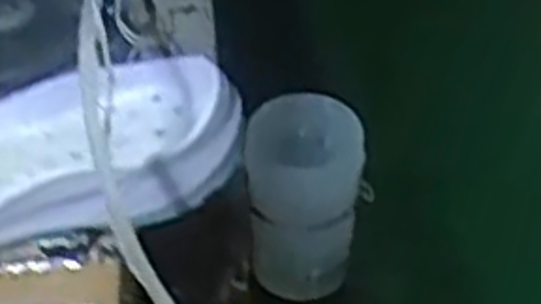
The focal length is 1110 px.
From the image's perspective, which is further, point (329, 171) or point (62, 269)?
point (329, 171)

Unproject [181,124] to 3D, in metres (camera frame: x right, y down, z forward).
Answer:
(-0.047, -0.014, 0.586)

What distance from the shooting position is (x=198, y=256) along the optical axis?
77.2 centimetres

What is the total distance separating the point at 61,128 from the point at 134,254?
0.145m

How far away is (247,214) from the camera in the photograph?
727 mm

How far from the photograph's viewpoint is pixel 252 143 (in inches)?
27.46

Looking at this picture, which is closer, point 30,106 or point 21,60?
point 30,106

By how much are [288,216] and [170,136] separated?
16.1 centimetres

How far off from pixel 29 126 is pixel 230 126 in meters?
0.114

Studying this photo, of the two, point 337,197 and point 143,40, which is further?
point 337,197

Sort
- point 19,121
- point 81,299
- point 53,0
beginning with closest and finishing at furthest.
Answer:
point 81,299, point 19,121, point 53,0

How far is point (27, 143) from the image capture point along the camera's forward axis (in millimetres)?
594

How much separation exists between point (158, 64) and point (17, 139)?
0.285 feet

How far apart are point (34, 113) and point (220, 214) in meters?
0.176

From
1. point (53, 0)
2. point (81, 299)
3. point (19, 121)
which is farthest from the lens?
point (53, 0)

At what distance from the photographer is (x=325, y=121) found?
0.744 m

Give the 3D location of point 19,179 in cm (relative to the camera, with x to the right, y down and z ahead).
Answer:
(-13.1, 1.4, 57.5)

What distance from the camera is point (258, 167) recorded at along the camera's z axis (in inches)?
27.66

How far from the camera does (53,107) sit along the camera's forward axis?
598mm

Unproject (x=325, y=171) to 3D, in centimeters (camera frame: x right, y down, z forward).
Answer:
(3.6, 1.3, 73.1)

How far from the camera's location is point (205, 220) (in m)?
0.742

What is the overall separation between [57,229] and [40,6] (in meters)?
0.208

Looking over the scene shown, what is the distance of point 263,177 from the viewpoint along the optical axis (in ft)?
2.315
